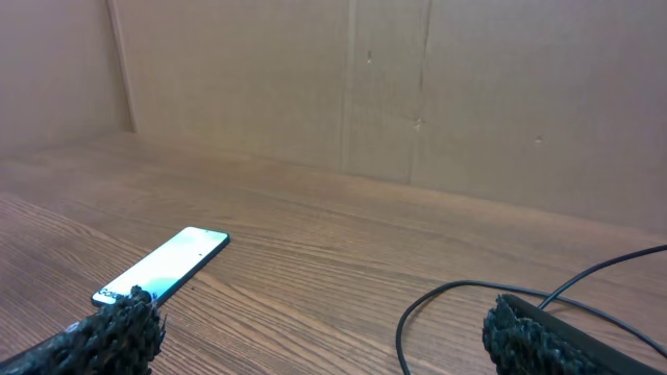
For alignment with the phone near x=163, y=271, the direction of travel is left.
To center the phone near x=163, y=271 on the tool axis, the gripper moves 8 inches to the left and 7 inches down.
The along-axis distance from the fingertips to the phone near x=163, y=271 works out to 10 inches.
